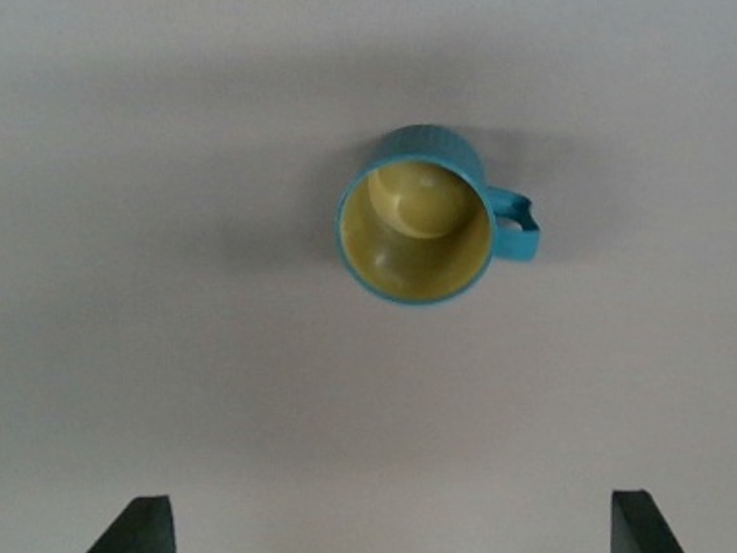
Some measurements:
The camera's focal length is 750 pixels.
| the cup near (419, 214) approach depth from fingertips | 320 mm |
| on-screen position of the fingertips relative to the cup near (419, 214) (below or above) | below |
